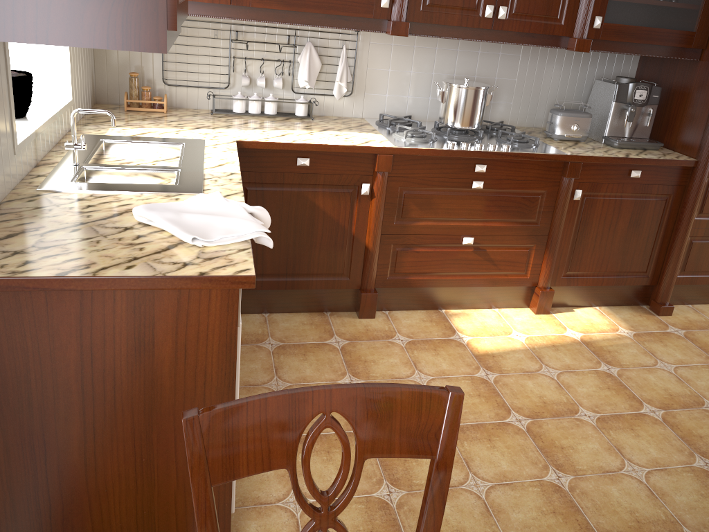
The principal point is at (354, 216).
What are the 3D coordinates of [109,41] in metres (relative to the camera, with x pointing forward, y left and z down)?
(1.11, 0.44, -0.32)

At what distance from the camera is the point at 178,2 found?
1.14 m

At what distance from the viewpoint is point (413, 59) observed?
3080mm

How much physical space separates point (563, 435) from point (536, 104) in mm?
1808

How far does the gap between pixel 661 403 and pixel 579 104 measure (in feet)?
5.42

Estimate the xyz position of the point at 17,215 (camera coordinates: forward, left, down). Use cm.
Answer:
(149, 82, 0)

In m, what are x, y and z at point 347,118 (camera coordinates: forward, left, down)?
(3.07, 0.03, -0.50)

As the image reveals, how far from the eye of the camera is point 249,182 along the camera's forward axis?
253 cm

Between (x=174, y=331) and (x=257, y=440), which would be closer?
(x=257, y=440)

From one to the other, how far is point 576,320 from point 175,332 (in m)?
2.26

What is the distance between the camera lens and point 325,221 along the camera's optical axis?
2.66 meters

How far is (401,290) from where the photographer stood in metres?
2.89

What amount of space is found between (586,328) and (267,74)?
1962 millimetres

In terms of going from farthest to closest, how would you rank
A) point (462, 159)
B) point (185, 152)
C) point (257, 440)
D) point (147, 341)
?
point (462, 159), point (185, 152), point (147, 341), point (257, 440)

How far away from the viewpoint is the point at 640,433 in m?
2.22

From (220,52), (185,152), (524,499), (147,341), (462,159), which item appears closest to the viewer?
(147,341)

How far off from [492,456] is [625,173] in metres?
1.56

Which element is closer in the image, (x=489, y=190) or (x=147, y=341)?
(x=147, y=341)

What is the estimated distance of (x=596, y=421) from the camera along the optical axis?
2264mm

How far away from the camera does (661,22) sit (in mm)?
2798

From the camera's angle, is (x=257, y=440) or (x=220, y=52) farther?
(x=220, y=52)

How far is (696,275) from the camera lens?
10.6 ft

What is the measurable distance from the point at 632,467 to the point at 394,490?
0.83 m
